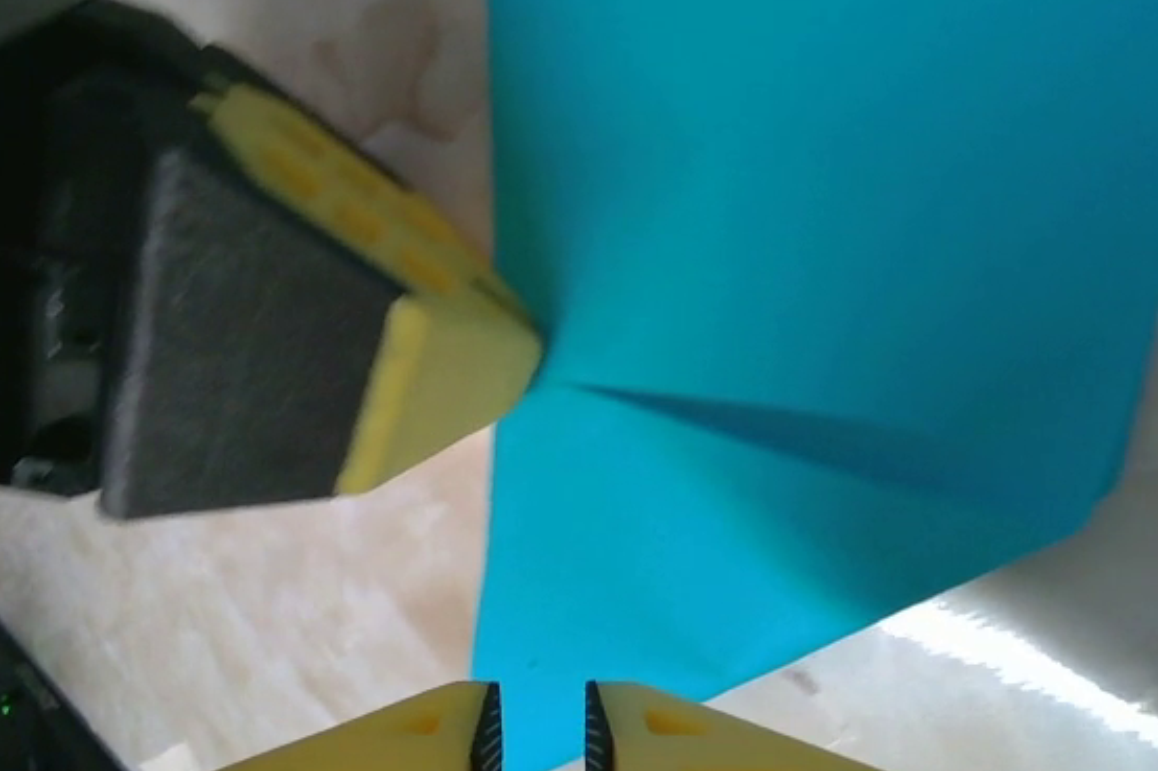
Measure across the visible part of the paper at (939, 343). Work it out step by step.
Physical size ≈ 8.4 cm
Endpoints: (552, 343), (1152, 343)
Apparent size = 1152 − 552 = 600 px
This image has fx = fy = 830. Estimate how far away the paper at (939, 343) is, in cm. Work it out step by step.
Depth = focal length × physical size / apparent size = 830 × 8.4 / 600 = 11.6 cm
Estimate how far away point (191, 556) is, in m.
0.261
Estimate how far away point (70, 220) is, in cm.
9.9
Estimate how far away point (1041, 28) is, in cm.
8.9
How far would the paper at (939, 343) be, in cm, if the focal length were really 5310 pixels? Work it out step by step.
Depth = focal length × physical size / apparent size = 5310 × 8.4 / 600 = 74.3 cm
